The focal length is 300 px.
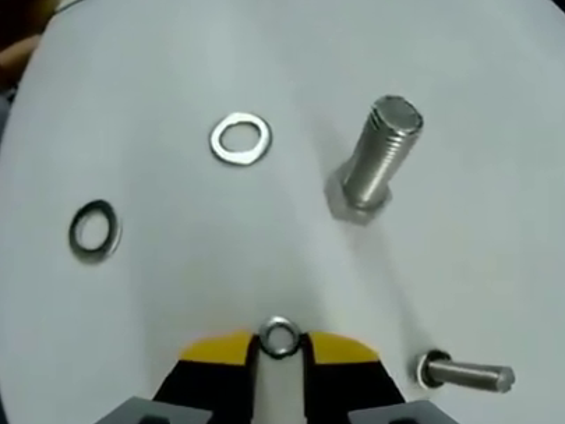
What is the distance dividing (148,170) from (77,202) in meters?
0.050

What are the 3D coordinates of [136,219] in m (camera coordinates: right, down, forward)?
(-0.077, 0.004, 0.144)

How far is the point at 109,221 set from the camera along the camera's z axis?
0.466 feet

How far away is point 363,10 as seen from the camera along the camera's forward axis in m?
0.224

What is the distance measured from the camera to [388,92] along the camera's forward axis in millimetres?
181

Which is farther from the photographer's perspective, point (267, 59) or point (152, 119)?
point (267, 59)

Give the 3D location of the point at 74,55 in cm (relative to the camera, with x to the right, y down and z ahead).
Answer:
(-19.7, -14.9, 20.2)

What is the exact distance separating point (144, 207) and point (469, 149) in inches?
7.99

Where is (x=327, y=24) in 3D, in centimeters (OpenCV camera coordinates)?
(3.9, -15.6, 21.1)

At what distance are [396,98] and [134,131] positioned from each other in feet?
0.497

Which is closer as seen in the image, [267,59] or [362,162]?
[362,162]

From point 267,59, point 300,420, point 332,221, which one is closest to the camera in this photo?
point 300,420

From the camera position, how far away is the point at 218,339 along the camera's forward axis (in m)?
0.093

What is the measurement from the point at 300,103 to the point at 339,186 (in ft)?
0.196

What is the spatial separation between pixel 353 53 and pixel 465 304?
0.185 metres

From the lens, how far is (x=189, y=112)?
0.170 meters

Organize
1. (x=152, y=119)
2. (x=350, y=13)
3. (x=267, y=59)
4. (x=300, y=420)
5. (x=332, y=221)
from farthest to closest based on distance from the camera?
(x=350, y=13), (x=267, y=59), (x=152, y=119), (x=332, y=221), (x=300, y=420)

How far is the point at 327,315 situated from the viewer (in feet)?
0.423

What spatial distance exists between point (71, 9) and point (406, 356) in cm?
49.1

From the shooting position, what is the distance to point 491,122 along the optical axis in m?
0.178

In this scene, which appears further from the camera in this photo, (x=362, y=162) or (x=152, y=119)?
(x=152, y=119)

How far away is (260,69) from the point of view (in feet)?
0.610

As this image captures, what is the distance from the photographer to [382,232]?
0.144 m
